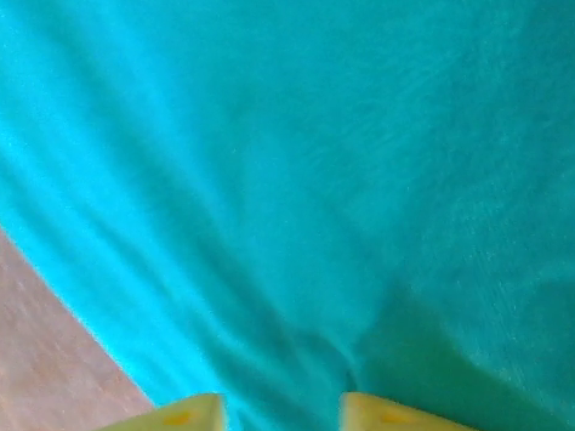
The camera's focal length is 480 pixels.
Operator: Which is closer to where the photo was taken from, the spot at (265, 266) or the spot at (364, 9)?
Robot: The spot at (364, 9).
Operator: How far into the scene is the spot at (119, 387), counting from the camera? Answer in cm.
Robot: 18.4 cm.
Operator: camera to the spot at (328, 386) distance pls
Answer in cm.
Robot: 9.5 cm.
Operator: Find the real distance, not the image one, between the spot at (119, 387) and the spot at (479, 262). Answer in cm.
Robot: 16.2 cm.
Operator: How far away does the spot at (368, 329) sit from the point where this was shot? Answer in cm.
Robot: 8.5 cm.
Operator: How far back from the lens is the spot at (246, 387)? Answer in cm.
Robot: 10.8 cm.
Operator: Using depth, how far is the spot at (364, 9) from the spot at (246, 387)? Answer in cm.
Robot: 8.4 cm.
